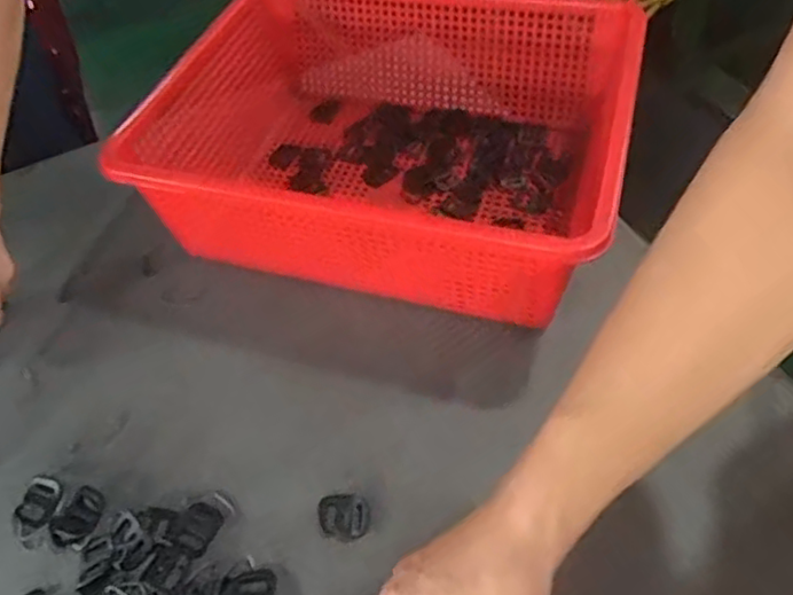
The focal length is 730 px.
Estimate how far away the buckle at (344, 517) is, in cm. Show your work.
Opposite edges: (317, 517), (371, 517)
True size ≈ 3.5 cm
Apparent size = 371 - 317 = 54 px
Distance = focal length * true size / apparent size = 730 * 3.5 / 54 = 47.3 cm
